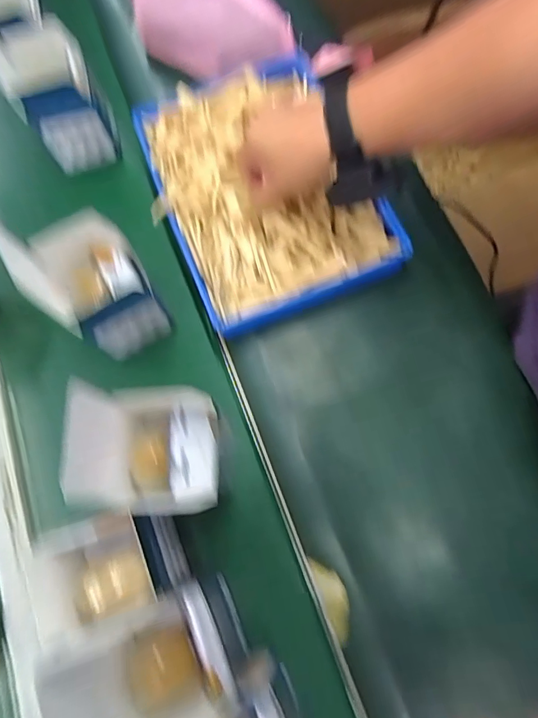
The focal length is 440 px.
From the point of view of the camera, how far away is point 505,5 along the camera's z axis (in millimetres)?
318

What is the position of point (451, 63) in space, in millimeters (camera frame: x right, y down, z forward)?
(141, -228, 340)

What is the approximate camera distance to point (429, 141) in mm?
372

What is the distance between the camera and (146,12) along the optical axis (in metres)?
0.593

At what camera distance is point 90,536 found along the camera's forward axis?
0.368 metres

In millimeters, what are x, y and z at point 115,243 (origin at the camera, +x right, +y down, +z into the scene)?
(-156, -118, 449)

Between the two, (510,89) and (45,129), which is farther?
(45,129)

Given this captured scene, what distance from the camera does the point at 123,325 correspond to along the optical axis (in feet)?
1.515

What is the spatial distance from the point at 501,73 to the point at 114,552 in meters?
0.489

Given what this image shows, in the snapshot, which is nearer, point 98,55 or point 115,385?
point 115,385

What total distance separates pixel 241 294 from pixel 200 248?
75 mm

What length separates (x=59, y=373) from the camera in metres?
0.537

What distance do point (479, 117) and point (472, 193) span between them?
15.12 inches

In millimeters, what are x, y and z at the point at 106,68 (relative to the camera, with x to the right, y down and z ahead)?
(-361, -645, 981)

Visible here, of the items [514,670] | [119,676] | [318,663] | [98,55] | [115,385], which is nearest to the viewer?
[119,676]

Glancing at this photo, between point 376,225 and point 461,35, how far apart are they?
179 mm

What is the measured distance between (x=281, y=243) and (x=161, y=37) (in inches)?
14.76

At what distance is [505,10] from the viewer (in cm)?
31.9

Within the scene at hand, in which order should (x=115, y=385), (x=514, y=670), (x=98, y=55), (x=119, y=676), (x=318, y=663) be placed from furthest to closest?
1. (x=98, y=55)
2. (x=318, y=663)
3. (x=115, y=385)
4. (x=514, y=670)
5. (x=119, y=676)

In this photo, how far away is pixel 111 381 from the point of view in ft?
1.649

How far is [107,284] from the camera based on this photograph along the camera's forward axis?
17.46 inches

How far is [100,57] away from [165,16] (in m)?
0.476

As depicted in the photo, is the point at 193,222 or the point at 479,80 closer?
the point at 479,80
